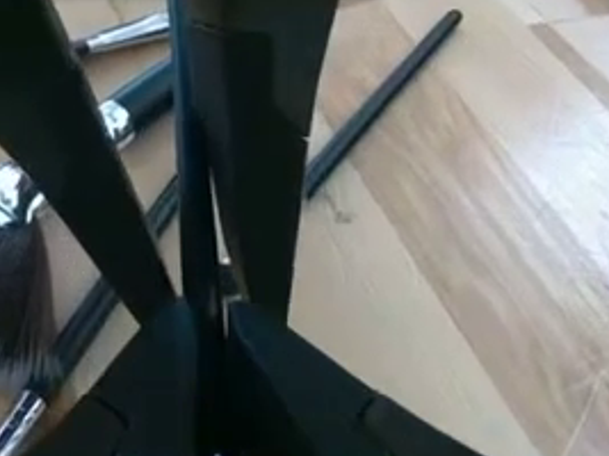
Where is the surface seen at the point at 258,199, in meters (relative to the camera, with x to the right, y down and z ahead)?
(-0.007, -0.004, 0.116)

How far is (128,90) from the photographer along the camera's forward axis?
18.9cm

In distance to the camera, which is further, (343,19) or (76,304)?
(343,19)

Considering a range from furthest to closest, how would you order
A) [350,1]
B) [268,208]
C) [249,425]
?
[350,1] > [268,208] > [249,425]

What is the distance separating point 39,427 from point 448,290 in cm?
10.1

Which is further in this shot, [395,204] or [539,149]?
[539,149]

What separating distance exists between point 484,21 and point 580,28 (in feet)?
0.12

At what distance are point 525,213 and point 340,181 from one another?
5.0cm

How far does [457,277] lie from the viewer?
19.2cm

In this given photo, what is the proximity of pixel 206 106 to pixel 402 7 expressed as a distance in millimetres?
160

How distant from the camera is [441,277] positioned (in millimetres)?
191

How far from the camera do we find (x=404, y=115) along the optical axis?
224 millimetres

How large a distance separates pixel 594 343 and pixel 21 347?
0.434 feet

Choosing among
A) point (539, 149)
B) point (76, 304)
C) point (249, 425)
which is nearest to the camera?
point (249, 425)

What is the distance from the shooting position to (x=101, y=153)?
3.84 inches

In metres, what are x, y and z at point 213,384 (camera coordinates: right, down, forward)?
(-0.012, 0.021, 0.099)

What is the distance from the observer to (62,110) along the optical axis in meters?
0.09

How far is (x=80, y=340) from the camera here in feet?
0.50

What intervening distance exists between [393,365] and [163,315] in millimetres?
85

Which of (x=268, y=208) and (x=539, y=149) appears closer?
(x=268, y=208)

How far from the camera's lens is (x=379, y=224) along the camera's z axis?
0.20 meters

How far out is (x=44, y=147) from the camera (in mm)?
95

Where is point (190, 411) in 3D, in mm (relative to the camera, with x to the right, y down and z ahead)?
(-11, 18, 73)
